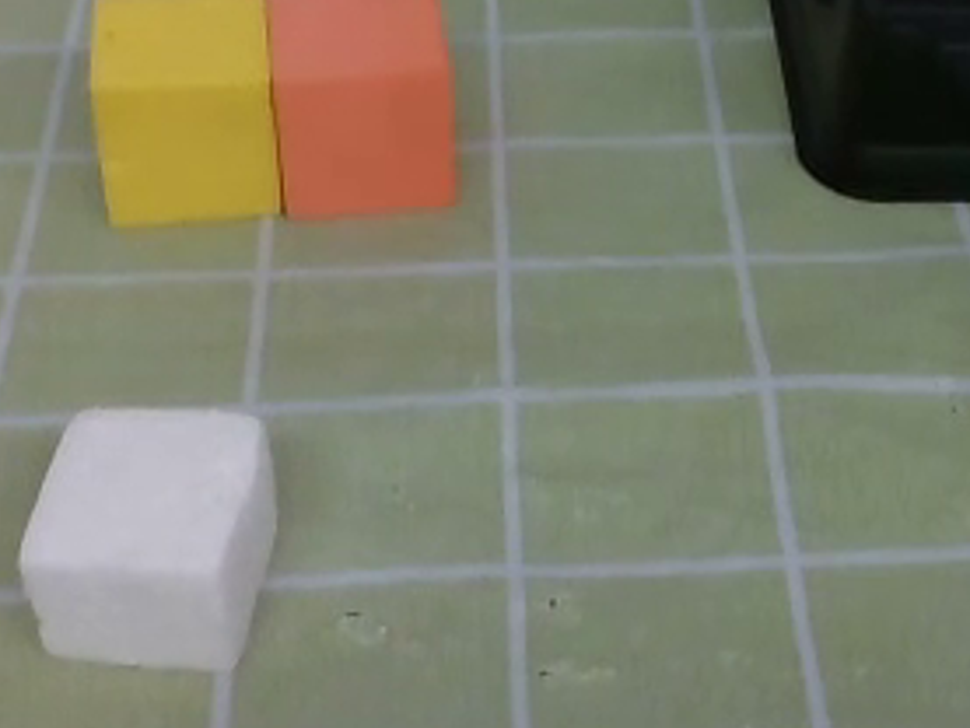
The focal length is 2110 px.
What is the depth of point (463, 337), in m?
0.432
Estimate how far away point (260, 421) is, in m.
0.412
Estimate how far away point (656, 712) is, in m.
0.361
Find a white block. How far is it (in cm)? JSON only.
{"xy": [145, 547], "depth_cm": 35.1}
